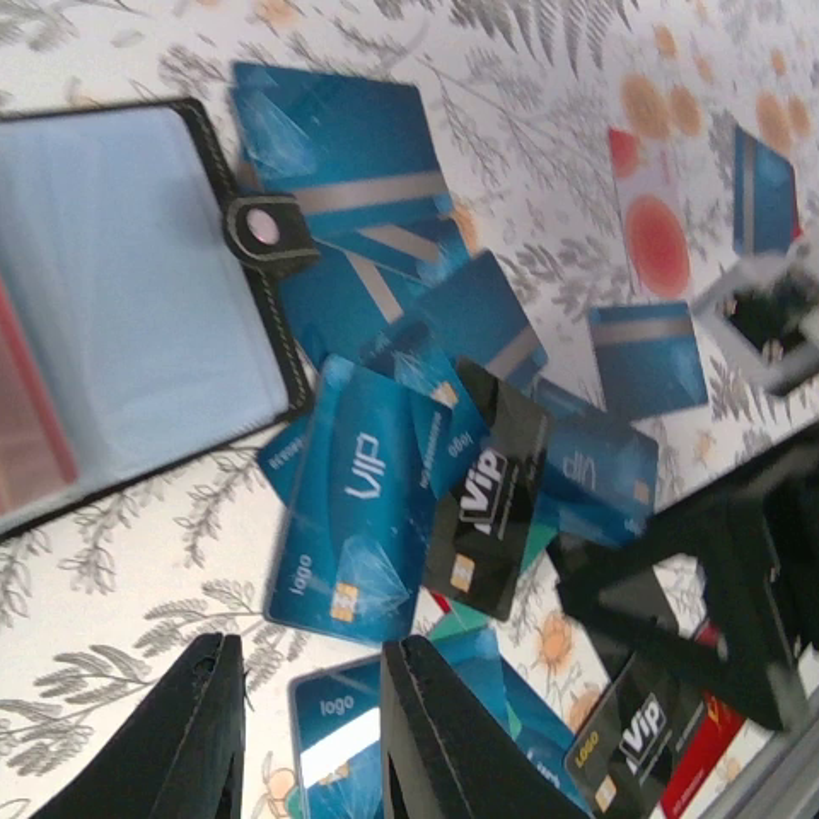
From the camera's view, which side of the gripper is the blue card at [642, 333] on, right or left?
1: left
2: right
Answer: 2: right
Sharing only one half of the picture, left or right, which half would mostly show the blue card at [642, 333]?
1: right
2: left
Answer: 1: right
